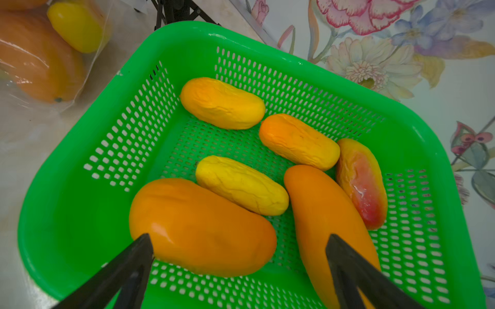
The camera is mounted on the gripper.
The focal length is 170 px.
Operator: How far would my fingertips travel in a straight line to get to the basket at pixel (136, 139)?
Robot: 0.158 m
Operator: I need the approach-axis distance from the fingertips to the yellow mango at pixel (229, 178).
Robot: 0.094 m
Operator: is the gripper right of the yellow mango at pixel (229, 178)
Robot: yes
